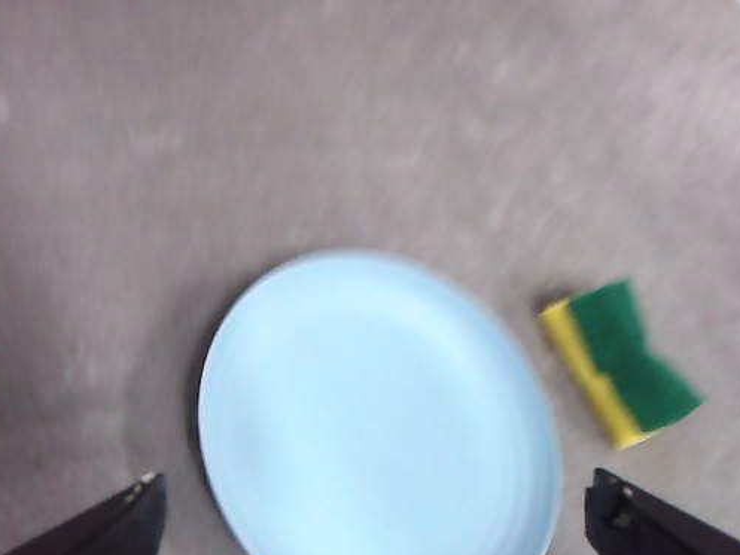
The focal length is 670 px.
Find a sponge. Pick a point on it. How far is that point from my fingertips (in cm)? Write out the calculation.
Where the fingertips would meet: at (383, 520), depth ≈ 12.3 cm
Sponge: at (639, 395), depth ≈ 43.3 cm
Ahead = object depth - fingertip depth = 43.3 - 12.3 = 31.0 cm
Right of the fingertips ≈ 16.6 cm
Down from the fingertips ≈ -0.6 cm
Distance = √(ahead² + right² + down²) = √(31.0² + 16.6² + (-0.6)²) = 35.2 cm
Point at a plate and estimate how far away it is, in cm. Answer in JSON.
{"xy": [381, 442], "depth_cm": 35.9}
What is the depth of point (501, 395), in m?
0.397
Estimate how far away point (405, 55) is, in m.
0.518
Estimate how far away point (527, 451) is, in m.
0.385
